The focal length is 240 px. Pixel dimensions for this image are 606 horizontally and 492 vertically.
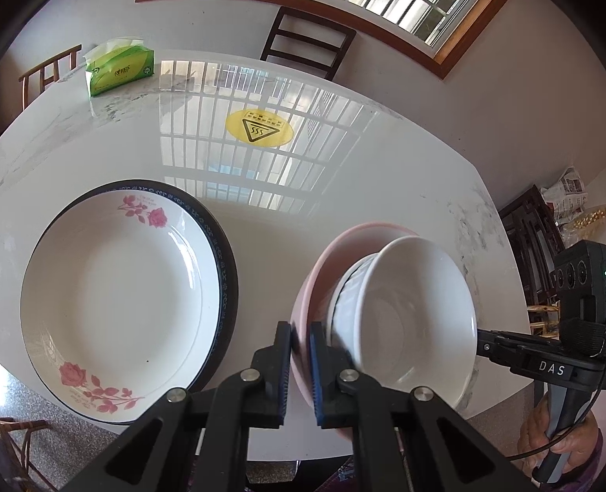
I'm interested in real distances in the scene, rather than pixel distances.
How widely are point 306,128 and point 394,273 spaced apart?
0.949 ft

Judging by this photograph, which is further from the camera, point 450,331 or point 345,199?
point 345,199

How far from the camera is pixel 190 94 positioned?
311 mm

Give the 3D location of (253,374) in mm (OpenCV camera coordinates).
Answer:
(-17, 45, 75)

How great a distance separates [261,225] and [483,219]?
54.2 centimetres

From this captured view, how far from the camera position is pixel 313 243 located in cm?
24.7

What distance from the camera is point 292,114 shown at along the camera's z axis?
362mm

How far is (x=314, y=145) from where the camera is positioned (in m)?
0.335

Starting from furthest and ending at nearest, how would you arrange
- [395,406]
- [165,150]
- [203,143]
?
1. [203,143]
2. [165,150]
3. [395,406]

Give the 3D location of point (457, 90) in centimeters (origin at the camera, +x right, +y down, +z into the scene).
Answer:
(83.1, -86.1, 90.2)

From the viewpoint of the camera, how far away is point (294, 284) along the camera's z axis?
0.217m

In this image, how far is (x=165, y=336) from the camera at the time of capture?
14.2 cm

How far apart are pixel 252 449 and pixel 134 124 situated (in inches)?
15.76

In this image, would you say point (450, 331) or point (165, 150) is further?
point (165, 150)

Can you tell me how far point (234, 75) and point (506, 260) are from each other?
2.449 feet

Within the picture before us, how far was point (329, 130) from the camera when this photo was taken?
14.74 inches

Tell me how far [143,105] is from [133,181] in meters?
0.213

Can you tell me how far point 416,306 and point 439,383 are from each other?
2.46 inches

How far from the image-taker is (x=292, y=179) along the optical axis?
28.1 centimetres

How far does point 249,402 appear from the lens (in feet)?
0.214

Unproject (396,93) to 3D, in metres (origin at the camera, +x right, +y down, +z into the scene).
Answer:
(0.480, -0.797, 0.998)

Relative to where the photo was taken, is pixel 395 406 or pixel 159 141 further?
pixel 159 141

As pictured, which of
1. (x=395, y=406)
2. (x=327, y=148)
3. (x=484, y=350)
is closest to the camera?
(x=395, y=406)
